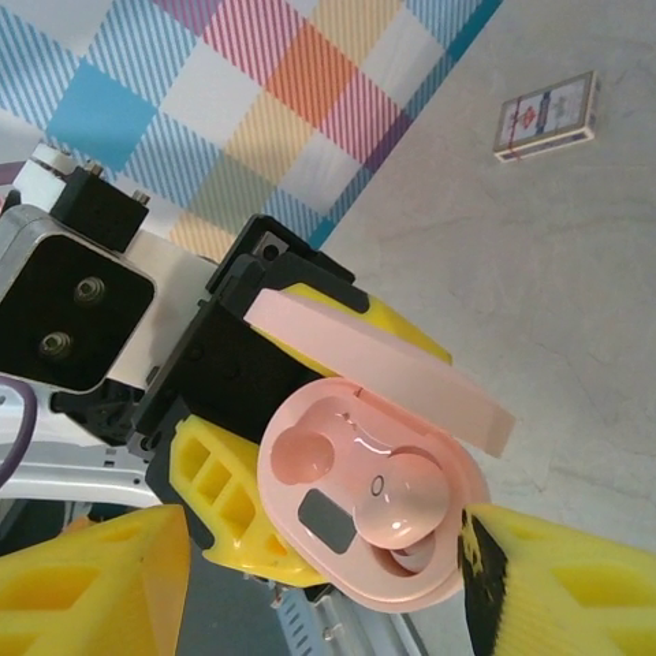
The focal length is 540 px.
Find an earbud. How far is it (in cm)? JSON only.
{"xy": [403, 504], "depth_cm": 10.3}
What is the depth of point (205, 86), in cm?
60.7
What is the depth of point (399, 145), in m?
0.66
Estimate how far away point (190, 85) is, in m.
0.60
